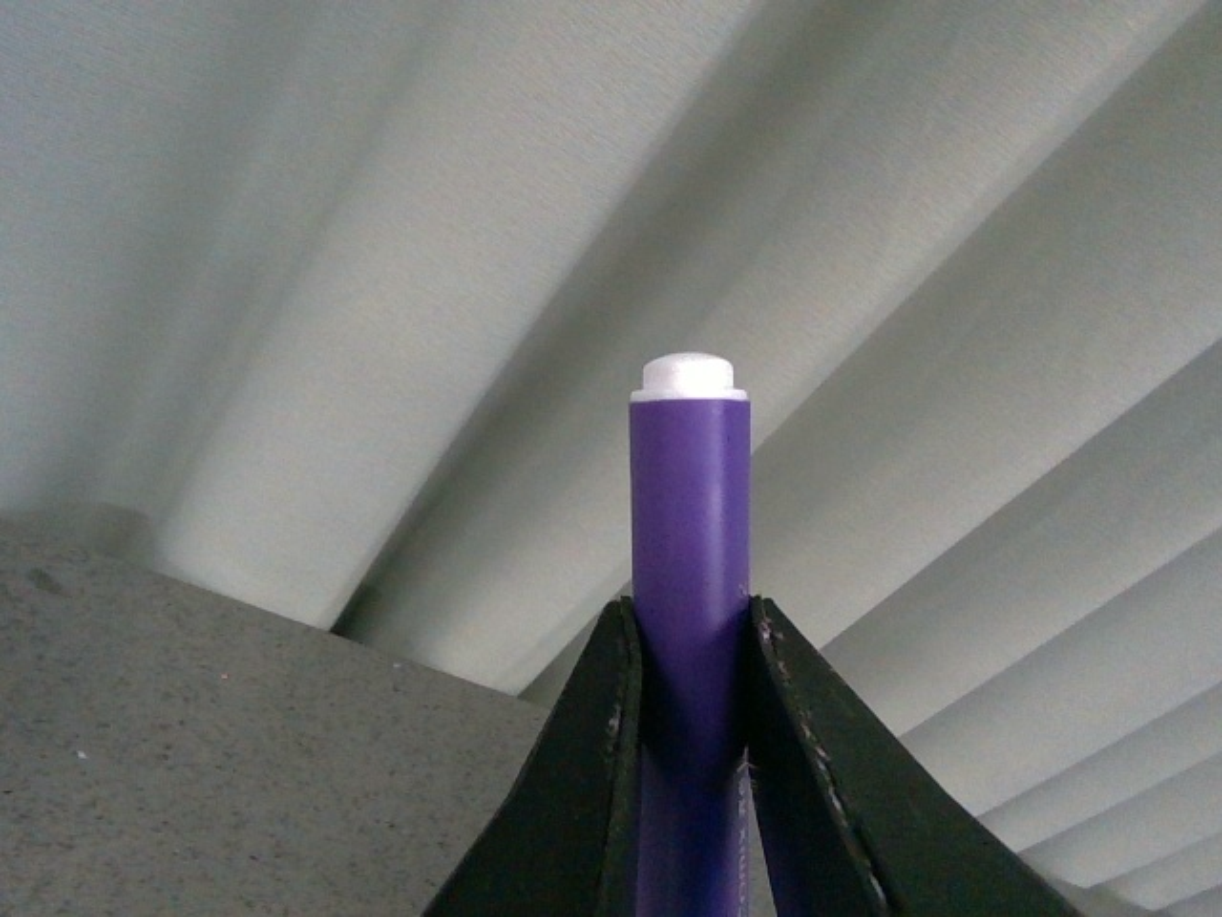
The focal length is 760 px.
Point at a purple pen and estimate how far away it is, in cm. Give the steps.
Location: (690, 419)
Opposite edges: (642, 635), (739, 635)
Apparent size = 739 − 642 = 97 px
Actual size ≈ 1.2 cm
Depth = focal length × actual size / apparent size = 760 × 1.2 / 97 = 9.4 cm
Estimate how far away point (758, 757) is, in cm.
8.2
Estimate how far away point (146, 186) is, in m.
0.290
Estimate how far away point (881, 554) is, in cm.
42.8
